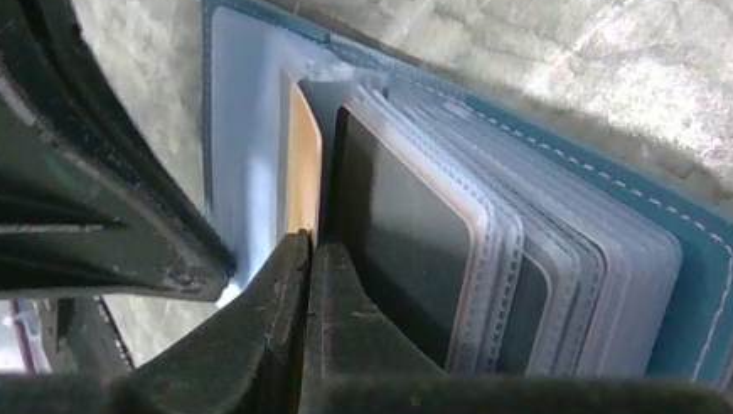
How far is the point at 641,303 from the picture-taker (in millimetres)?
104

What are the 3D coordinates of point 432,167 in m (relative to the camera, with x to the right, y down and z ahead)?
(0.010, -0.006, 0.116)

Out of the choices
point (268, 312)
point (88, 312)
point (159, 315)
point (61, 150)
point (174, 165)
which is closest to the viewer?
point (268, 312)

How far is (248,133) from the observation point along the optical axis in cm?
19.7

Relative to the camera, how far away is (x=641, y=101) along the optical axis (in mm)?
110

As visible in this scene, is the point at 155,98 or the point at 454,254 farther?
the point at 155,98

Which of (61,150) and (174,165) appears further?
(174,165)

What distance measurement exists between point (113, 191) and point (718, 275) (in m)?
0.140

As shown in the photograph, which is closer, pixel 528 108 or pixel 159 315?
pixel 528 108

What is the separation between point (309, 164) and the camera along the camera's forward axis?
0.149 meters

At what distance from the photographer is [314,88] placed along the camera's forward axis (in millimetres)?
149

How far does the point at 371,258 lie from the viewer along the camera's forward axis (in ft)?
0.435

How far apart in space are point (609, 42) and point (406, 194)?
1.56 inches

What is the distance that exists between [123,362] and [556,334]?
0.978ft

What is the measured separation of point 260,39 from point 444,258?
9.4 centimetres

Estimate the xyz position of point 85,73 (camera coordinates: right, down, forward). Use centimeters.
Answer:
(-7.3, -3.5, 18.4)

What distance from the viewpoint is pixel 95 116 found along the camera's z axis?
0.182 meters

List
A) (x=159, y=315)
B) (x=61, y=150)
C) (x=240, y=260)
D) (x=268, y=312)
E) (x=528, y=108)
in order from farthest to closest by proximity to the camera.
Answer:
(x=159, y=315), (x=240, y=260), (x=61, y=150), (x=528, y=108), (x=268, y=312)

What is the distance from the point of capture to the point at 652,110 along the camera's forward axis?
4.30 inches

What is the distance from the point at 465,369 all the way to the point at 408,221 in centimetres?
2.5

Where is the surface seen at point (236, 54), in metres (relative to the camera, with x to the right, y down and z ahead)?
(-0.036, -0.042, 0.197)

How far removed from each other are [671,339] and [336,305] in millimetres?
49

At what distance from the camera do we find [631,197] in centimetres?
11.0
